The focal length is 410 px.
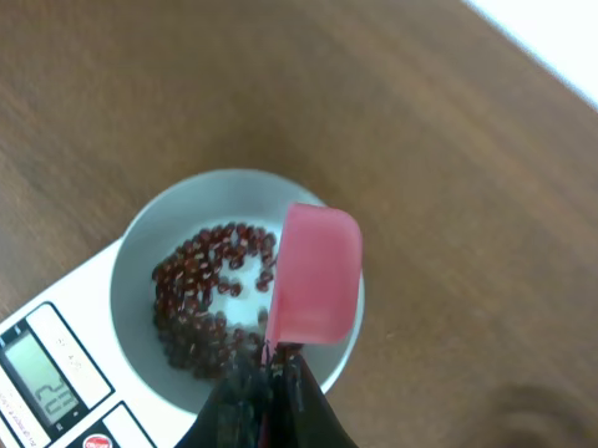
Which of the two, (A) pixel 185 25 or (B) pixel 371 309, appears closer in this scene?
(B) pixel 371 309

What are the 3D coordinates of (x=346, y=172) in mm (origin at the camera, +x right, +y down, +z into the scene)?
(37, -41, 321)

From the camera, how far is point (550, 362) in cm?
29.9

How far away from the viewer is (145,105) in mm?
308

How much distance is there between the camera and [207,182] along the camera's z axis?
206 millimetres

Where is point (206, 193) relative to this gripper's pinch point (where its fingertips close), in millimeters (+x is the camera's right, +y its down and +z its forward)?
(-44, -51, 119)

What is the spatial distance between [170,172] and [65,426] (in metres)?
0.173

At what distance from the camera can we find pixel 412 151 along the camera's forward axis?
340mm

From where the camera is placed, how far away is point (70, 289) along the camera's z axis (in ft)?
0.760

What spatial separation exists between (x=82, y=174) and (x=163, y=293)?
12.4 centimetres

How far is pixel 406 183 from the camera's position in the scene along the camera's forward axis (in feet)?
1.074

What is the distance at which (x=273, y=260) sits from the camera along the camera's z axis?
0.238 m

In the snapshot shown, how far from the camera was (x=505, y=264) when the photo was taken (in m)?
0.319

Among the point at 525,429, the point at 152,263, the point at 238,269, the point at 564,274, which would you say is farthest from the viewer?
the point at 564,274

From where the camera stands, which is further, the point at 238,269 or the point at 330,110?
the point at 330,110

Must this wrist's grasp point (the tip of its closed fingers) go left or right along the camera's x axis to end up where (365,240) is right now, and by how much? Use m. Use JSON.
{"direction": "right", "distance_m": 0.055}

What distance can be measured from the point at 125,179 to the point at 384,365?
223mm

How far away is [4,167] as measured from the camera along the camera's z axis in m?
0.271

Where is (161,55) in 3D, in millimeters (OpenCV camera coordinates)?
(-114, -140, 326)

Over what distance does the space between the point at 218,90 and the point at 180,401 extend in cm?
24.2

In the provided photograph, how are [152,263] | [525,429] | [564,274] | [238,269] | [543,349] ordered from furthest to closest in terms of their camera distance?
1. [564,274]
2. [543,349]
3. [525,429]
4. [238,269]
5. [152,263]

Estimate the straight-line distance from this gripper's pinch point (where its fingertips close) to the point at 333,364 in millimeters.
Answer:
103

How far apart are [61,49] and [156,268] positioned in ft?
0.726

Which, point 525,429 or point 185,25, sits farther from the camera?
point 185,25

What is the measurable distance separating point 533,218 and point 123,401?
0.329 meters

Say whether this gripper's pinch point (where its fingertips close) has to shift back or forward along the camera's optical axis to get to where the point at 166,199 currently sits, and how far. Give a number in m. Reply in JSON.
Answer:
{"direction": "forward", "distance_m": 0.104}

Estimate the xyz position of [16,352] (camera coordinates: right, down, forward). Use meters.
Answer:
(-0.161, 0.074, 0.219)
